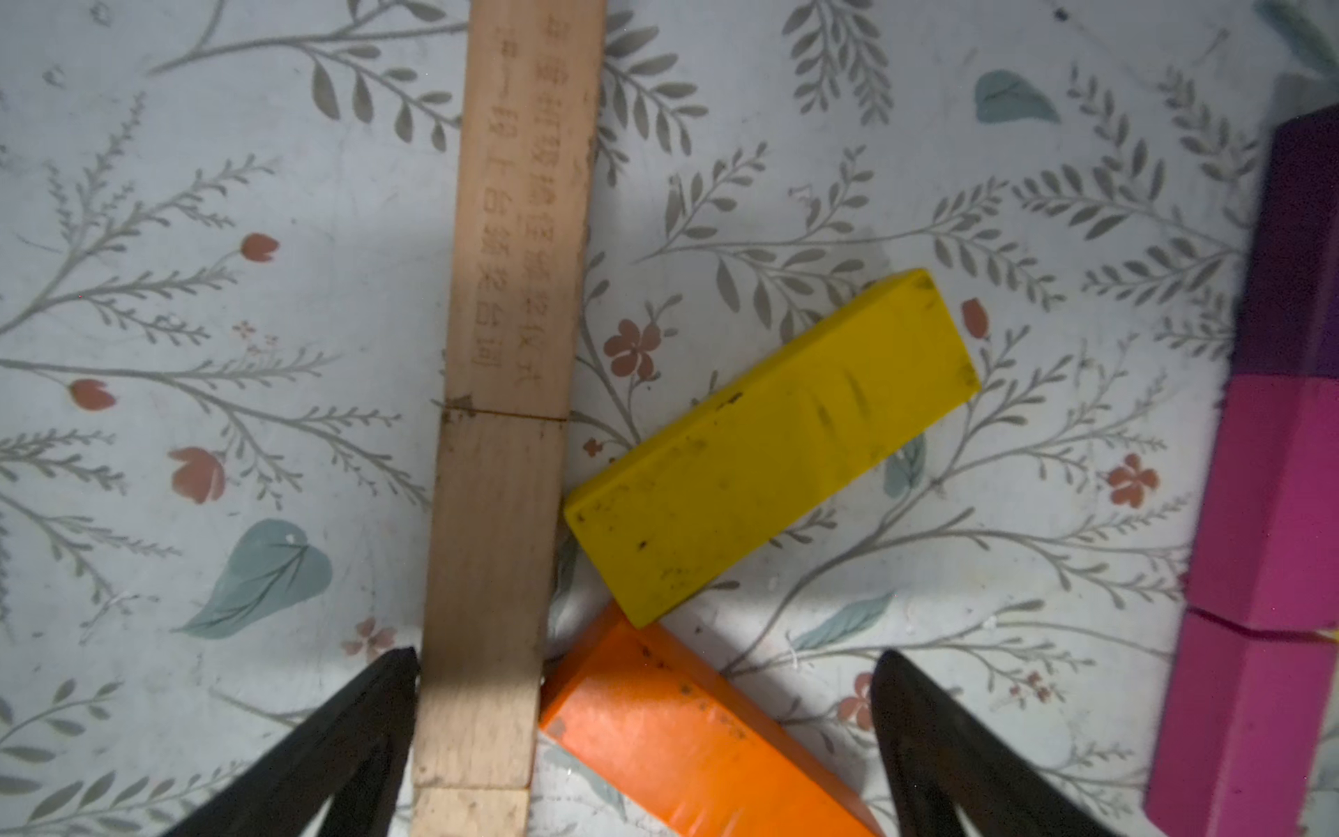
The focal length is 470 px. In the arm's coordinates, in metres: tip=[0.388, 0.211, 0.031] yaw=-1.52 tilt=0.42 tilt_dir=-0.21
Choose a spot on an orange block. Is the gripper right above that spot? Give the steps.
Orange block: at (687, 739)
Where the gripper would land: (648, 659)
Error right in the picture ≈ 0.009 m
Error up in the picture ≈ -0.018 m
Picture right, in the arm's axes = (cos(yaw), sin(yaw)) = (cos(-1.52), sin(-1.52)) = (0.051, -0.999)
Picture up, in the arm's axes = (-sin(yaw), cos(yaw)) = (0.999, 0.051)
Move = error right · picture right + error up · picture up = 0.009 · (0.051, -0.999) + (-0.018) · (0.999, 0.051) = (-0.018, -0.010) m
Target = tip + move = (0.388, 0.211) + (-0.018, -0.010) = (0.370, 0.201) m
Distance to move = √((-0.018)² + (-0.010)²) = 0.021 m
Lined up (within 0.02 m)? 0.021 ≥ 0.02, so no
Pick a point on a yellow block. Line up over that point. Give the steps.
Yellow block: at (775, 442)
Where the gripper would land: (648, 659)
Error right in the picture ≈ 0.026 m
Error up in the picture ≈ 0.044 m
Picture right, in the arm's axes = (cos(yaw), sin(yaw)) = (cos(-1.52), sin(-1.52)) = (0.051, -0.999)
Picture up, in the arm's axes = (-sin(yaw), cos(yaw)) = (0.999, 0.051)
Move = error right · picture right + error up · picture up = 0.026 · (0.051, -0.999) + 0.044 · (0.999, 0.051) = (0.045, -0.024) m
Target = tip + move = (0.388, 0.211) + (0.045, -0.024) = (0.433, 0.187) m
Distance to move = √(0.045² + (-0.024)²) = 0.051 m
Lined up already (within 0.02 m)? 0.051 ≥ 0.02, so no
